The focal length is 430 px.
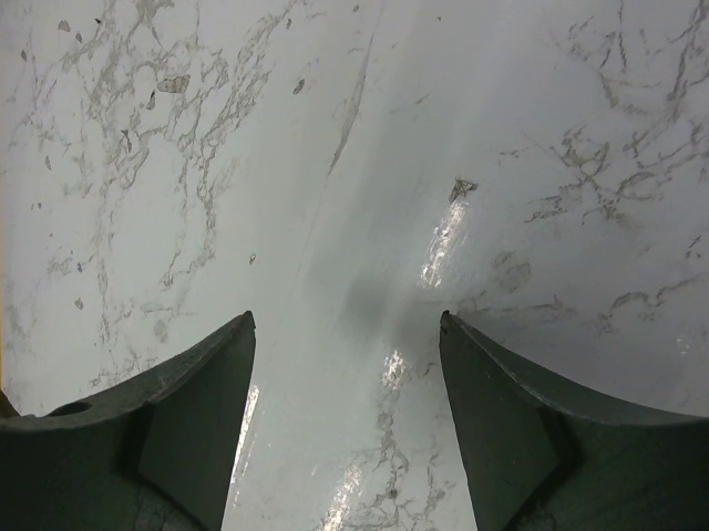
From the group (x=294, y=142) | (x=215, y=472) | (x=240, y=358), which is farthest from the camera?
(x=294, y=142)

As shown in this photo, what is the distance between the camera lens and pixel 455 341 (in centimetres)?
12.9

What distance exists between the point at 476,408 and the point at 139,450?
7.6 cm

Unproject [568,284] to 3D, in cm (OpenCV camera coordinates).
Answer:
(6.6, 0.6, 13.1)

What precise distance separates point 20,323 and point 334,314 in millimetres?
314

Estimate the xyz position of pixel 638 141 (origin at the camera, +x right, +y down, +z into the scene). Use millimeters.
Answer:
(80, -35, 120)

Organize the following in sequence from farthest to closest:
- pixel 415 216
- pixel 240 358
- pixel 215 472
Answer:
pixel 415 216 → pixel 240 358 → pixel 215 472

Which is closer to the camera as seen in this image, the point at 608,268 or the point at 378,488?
the point at 608,268

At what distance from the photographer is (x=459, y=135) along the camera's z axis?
0.147 metres

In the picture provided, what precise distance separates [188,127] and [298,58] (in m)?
0.075

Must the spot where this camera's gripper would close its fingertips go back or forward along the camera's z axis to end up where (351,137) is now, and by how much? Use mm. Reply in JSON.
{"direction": "forward", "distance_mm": 20}

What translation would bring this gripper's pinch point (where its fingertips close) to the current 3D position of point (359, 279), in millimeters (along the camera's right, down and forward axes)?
(5, -16, 23)

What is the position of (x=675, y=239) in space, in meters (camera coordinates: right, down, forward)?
(0.088, -0.007, 0.117)

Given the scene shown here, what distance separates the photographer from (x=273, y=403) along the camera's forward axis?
20.1cm

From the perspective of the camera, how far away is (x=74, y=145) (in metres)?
0.284

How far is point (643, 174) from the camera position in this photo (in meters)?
0.119

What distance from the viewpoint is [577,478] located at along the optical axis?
0.060 m

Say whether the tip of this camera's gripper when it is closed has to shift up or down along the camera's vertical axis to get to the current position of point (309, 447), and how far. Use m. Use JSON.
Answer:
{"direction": "down", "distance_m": 0.059}

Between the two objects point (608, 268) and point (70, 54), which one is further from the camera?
point (70, 54)

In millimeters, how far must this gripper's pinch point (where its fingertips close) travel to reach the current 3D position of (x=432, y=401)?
43

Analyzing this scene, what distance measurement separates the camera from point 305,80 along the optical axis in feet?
0.590

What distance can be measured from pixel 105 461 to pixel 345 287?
4.76 inches

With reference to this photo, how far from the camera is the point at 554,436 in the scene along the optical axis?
0.067 m

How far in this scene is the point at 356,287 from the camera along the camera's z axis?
173 millimetres

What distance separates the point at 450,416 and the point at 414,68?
0.411ft

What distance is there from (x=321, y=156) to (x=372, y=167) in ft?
0.081

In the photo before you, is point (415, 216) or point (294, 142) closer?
point (415, 216)
